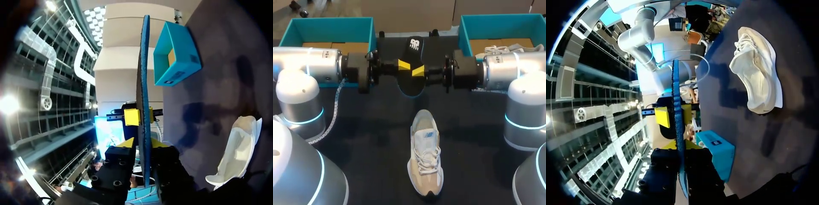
[request] Depth reading at pixel [134, 74]? No need to be exact.
[reply] About 1.6m from the camera.
[request] Is pixel [85, 43] less than 2.4m away from where the picture was taken? Return a boolean.
[reply] false
[request] Can you see whether pixel [85, 89] or pixel [70, 116] is farther from the camera?
[reply] Probably pixel [85, 89].
[request] Quick one: how much further out is pixel [83, 153] than pixel [115, 47]? No need to be exact.
[reply] Around 3.0m, I think.
[request] Find the depth of pixel [161, 93]. No need to be exact.
[reply] Roughly 1.9m from the viewpoint.
